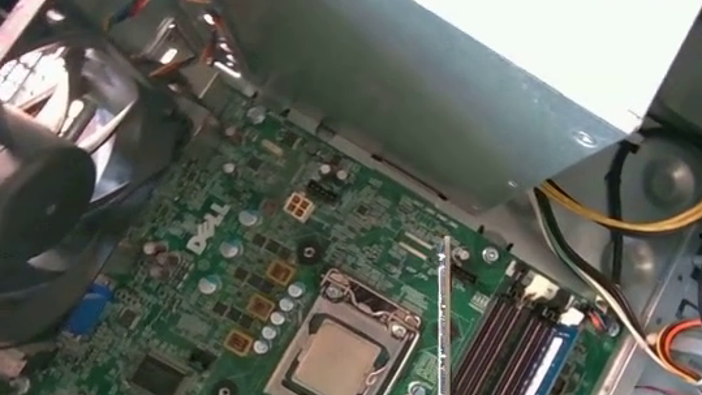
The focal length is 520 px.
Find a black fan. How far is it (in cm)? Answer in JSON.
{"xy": [91, 129], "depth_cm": 15.8}
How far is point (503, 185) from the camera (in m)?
0.20
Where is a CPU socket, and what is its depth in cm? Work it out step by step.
Position in the image: (354, 340)
Edge pixels: (296, 335), (387, 387)
Span in the image = sqrt((387 - 296)**2 + (387 - 335)**2) = 105 px
Actual span ~ 4.9 cm
Depth = focal length * actual span / span in the image = 520 * 4.9 / 105 = 24.3 cm
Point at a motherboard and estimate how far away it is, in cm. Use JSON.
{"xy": [244, 363], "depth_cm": 23.9}
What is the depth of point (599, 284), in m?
0.26
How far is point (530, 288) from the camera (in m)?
0.24
